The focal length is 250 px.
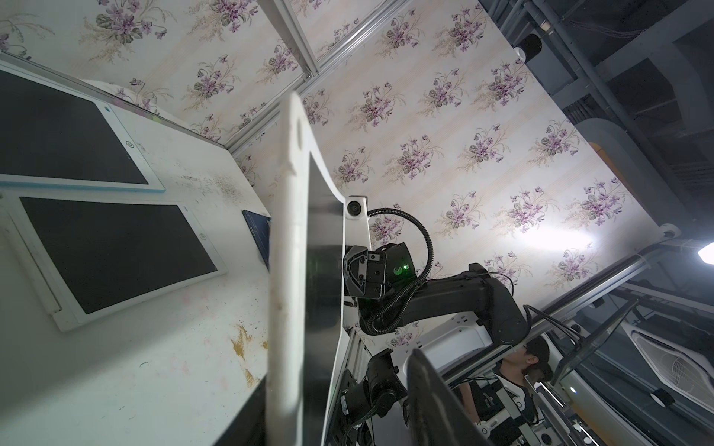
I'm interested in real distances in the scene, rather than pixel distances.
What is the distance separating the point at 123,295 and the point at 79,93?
36.1 centimetres

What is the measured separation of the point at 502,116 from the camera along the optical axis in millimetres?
811

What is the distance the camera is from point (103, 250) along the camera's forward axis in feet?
1.011

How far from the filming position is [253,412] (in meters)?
0.066

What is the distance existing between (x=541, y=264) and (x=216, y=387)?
90.4 cm

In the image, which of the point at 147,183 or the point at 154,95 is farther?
the point at 154,95

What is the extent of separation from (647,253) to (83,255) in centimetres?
124.2

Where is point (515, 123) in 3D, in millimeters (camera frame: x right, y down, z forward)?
(523, -289, 805)

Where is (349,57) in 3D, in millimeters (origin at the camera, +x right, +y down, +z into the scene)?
(-12, -522, 861)

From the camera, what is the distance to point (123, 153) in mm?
427

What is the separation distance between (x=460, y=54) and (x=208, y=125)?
83.6 centimetres

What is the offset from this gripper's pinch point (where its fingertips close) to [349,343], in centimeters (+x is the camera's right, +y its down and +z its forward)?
(-1.0, 30.4, 67.0)

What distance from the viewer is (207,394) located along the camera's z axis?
0.317 m

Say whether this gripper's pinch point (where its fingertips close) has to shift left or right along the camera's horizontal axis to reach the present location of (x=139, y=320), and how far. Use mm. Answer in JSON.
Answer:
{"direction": "left", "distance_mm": 256}

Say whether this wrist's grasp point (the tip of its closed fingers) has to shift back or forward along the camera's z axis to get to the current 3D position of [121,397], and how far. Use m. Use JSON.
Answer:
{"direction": "forward", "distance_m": 0.150}

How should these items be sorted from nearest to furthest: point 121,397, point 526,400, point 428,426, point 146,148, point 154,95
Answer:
point 428,426
point 121,397
point 146,148
point 154,95
point 526,400

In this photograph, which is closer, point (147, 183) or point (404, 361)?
point (147, 183)

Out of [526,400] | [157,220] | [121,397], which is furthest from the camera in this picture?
[526,400]

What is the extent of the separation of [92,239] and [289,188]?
15.08 inches

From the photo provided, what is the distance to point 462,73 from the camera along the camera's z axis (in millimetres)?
827

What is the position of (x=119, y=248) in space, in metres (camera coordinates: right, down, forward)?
(-0.305, 0.036, 0.328)

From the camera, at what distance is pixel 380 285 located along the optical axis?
35.1 centimetres

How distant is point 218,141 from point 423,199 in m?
0.723

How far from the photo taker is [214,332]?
14.95 inches

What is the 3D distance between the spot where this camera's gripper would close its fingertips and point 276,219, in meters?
0.061

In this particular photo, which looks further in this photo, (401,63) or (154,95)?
(401,63)

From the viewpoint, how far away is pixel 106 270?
0.299 metres
